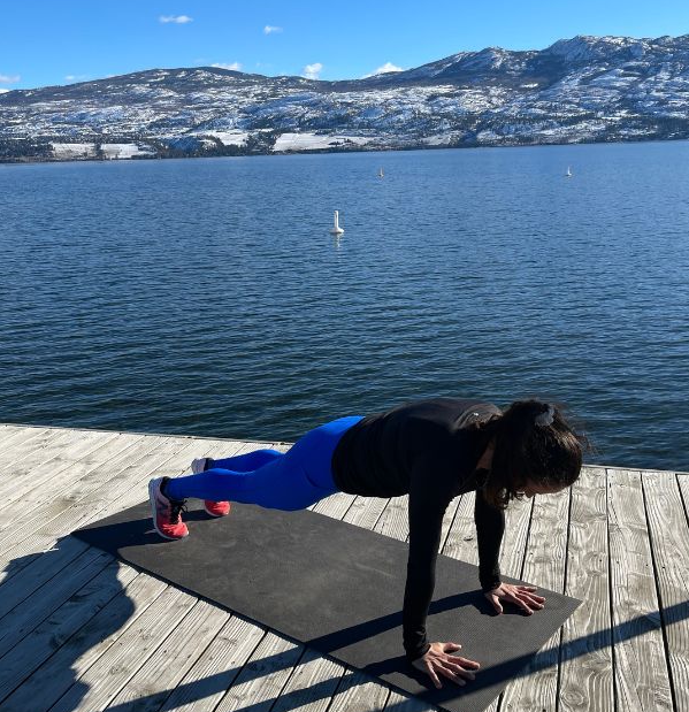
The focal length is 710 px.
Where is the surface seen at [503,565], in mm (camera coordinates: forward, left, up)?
(4920, -1113, -1467)

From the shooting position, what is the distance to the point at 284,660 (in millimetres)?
3944

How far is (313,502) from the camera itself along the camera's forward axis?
4.20 meters

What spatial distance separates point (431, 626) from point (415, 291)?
2194cm

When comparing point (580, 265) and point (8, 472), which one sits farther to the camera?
point (580, 265)

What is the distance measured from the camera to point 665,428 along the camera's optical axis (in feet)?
47.3

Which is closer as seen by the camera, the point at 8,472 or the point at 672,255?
the point at 8,472

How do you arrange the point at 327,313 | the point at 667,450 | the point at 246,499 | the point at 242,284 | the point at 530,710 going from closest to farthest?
the point at 530,710 → the point at 246,499 → the point at 667,450 → the point at 327,313 → the point at 242,284

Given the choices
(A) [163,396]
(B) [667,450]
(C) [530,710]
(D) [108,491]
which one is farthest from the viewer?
(A) [163,396]

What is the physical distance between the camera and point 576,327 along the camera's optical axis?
20530 millimetres

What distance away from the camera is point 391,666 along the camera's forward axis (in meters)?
3.82

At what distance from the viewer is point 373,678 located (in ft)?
12.3

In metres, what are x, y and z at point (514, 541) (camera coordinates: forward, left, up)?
(5.18, -1.26, -1.37)

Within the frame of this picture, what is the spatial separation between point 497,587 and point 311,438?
1525 mm

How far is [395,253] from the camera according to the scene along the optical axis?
3346 cm

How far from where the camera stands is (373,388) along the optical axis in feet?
54.4

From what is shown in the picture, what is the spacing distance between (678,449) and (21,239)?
39102mm

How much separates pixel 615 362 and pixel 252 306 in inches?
465

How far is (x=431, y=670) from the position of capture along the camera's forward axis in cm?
367

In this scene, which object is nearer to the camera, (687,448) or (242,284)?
(687,448)

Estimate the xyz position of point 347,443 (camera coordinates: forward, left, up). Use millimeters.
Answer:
(3872, -19, -480)

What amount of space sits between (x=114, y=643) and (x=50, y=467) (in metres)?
3.21

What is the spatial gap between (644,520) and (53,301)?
23.5 metres
